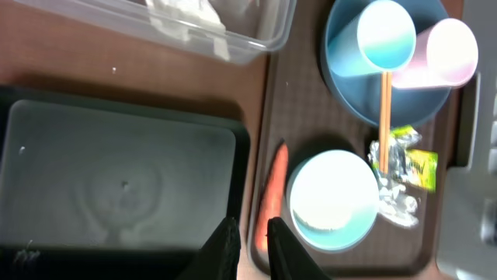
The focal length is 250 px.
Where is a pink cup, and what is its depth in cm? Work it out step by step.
Pixel: (440, 67)
Opposite edges: (433, 25), (436, 86)
Span in pixels = sqrt((436 - 433)**2 + (86 - 25)**2) = 61 px
True span ~ 6.8 cm
Depth = focal length * true span / span in pixels = 250 * 6.8 / 61 = 27.9 cm
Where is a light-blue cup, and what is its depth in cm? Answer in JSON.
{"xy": [371, 47], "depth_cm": 30.8}
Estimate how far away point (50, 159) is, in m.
0.28
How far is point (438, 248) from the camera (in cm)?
40.3
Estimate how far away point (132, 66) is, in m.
0.29
